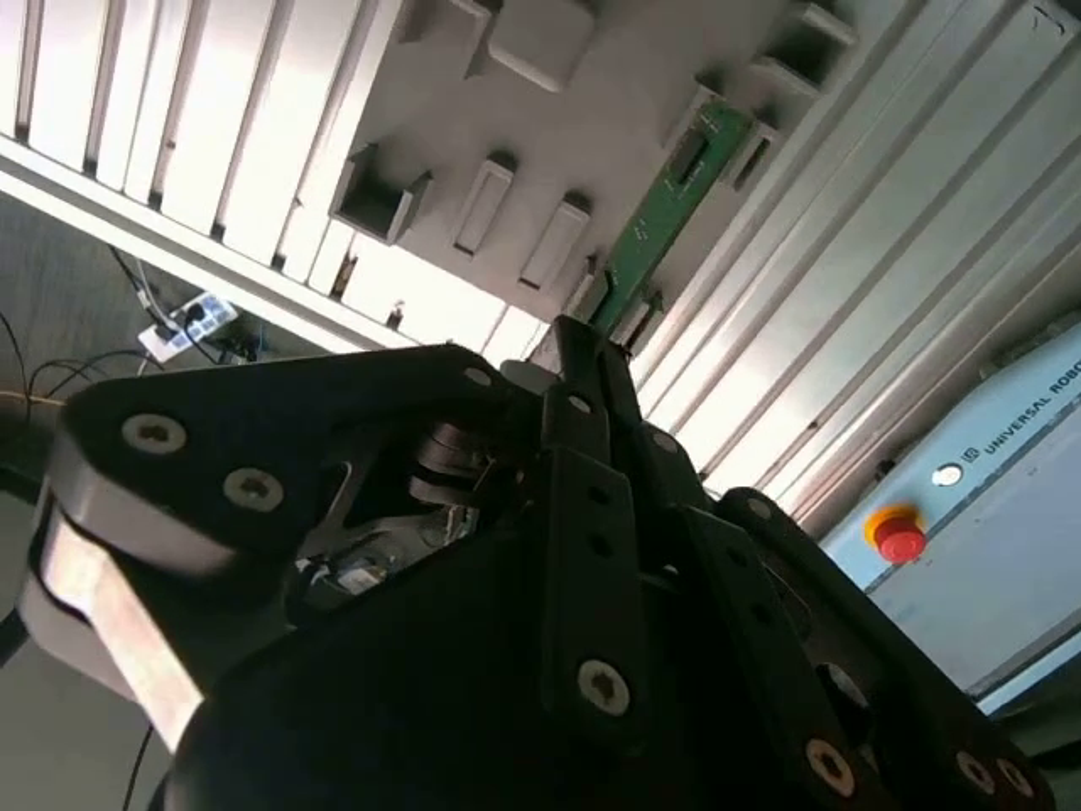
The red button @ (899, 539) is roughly three centimetres across.
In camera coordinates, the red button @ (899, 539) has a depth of forty-two centimetres.
